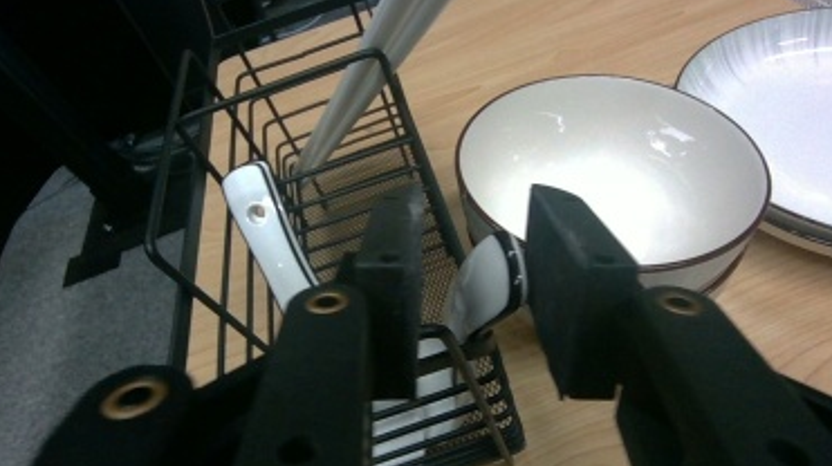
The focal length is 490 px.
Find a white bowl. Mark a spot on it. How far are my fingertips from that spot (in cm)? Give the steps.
Where the fingertips would meet: at (472, 243), depth ≈ 11.4 cm
White bowl: at (611, 137), depth ≈ 22.3 cm
Forward = object depth − fingertip depth = 22.3 − 11.4 = 10.9 cm
Right of the fingertips ≈ 7.3 cm
Down from the fingertips ≈ -4.1 cm
Total distance = √(forward² + right² + down²) = √(10.9² + 7.3² + (-4.1)²) = 13.7 cm
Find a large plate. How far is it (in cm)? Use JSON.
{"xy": [801, 72], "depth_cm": 29.8}
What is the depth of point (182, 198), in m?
1.326
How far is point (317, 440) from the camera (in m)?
0.050
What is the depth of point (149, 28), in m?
1.309
